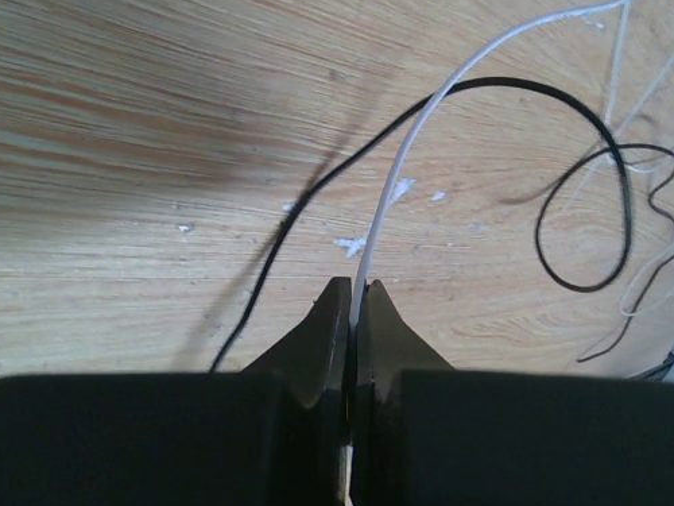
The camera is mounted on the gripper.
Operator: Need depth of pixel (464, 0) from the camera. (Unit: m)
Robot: 0.173m.
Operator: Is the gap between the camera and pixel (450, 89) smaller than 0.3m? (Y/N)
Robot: Y.
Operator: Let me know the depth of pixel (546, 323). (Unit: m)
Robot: 0.379m.
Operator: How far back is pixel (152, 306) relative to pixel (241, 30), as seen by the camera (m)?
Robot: 0.028m.
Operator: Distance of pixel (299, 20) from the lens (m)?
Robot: 0.141m.
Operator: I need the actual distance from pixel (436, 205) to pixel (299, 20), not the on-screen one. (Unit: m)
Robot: 0.106m.
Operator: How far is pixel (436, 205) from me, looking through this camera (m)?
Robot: 0.223m.
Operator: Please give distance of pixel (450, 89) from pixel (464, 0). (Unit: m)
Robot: 0.031m.
